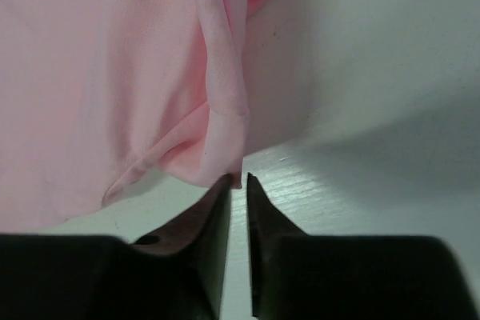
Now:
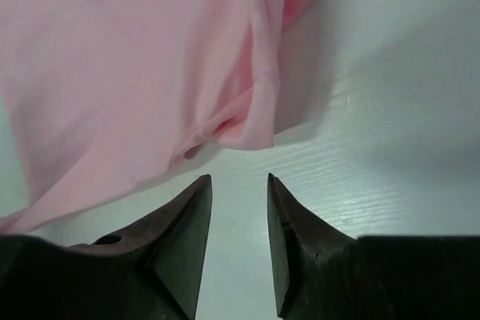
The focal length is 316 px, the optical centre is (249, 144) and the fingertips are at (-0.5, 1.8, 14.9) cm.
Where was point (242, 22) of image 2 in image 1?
[186, 17]
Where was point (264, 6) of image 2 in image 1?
[222, 5]
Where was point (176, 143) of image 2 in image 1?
[108, 178]
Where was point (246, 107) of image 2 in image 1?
[200, 130]
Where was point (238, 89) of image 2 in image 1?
[188, 106]
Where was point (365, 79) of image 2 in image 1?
[353, 86]
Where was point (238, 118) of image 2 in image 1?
[190, 143]
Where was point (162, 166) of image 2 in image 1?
[93, 203]
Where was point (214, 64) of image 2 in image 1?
[152, 75]
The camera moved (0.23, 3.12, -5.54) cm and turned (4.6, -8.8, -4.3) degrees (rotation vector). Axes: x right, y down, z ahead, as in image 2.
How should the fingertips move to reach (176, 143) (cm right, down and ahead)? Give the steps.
In image 1: (108, 178)
Lens distortion: small
Without the rotation = (108, 178) rotated by (-4.6, 8.8, 4.3) degrees = (159, 193)
Shift in y = 193 - 143 = 50 px
Pixels from centre = 193 - 144 = 49 px
Depth = (focal length · move down - pixels from centre · move ahead) / shift = (316 · 3.12 - 49 · (-5.54)) / 50 = (985.92 - (-271.46)) / 50 = 1257.38 / 50 = 25.1 cm
Right of the camera = (x - centre x) · depth / focal length = (176 - 249) · 25.1 / 316 = -5.8 cm
Down from the camera = (y - centre y) · depth / focal length = (143 - 144) · 25.1 / 316 = -0.1 cm
From the fingertips = (right, down, depth) - fingertips = (-5.8, -0.1, 25.1) - (-0.5, 1.8, 14.9) = (-5.3, -1.9, 10.2) cm
If I closed now, would that point be between the fingertips? no
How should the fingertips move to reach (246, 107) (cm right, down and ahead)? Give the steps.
In image 1: (200, 130)
Lens distortion: small
Without the rotation = (200, 130) rotated by (-4.6, 8.8, 4.3) degrees = (249, 154)
Shift in y = 154 - 107 = 47 px
Pixels from centre = 154 - 144 = 10 px
Depth = (focal length · move down - pixels from centre · move ahead) / shift = (316 · 3.12 - 10 · (-5.54)) / 47 = (985.92 - (-55.4)) / 47 = 1041.32 / 47 = 22.2 cm
Right of the camera = (x - centre x) · depth / focal length = (246 - 249) · 22.2 / 316 = -0.2 cm
Down from the camera = (y - centre y) · depth / focal length = (107 - 144) · 22.2 / 316 = -2.6 cm
From the fingertips = (right, down, depth) - fingertips = (-0.2, -2.6, 22.2) - (-0.5, 1.8, 14.9) = (0.3, -4.4, 7.3) cm
If I closed now, would that point be between the fingertips? no
